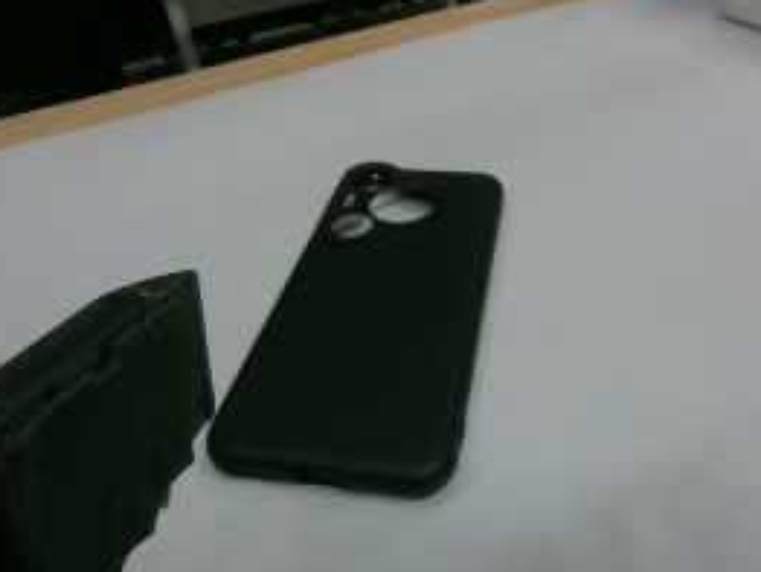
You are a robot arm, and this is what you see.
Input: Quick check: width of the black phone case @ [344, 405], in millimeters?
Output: 74 mm.
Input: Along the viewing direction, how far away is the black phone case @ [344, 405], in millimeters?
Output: 197 mm.
